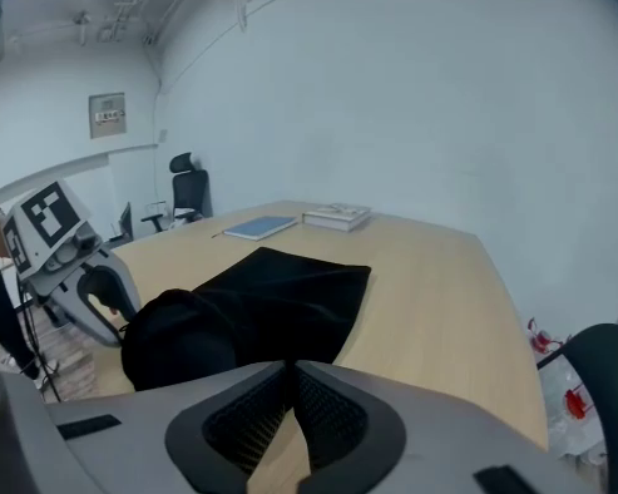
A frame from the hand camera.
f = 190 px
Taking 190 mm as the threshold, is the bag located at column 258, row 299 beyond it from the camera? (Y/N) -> Y
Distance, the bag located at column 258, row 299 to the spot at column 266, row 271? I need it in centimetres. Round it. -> about 10 cm
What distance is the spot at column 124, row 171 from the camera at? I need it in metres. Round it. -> about 1.78 m
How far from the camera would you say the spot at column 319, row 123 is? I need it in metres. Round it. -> about 0.94 m
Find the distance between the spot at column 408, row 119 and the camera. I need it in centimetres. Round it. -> about 71 cm
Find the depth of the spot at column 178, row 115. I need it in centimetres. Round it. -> about 169 cm
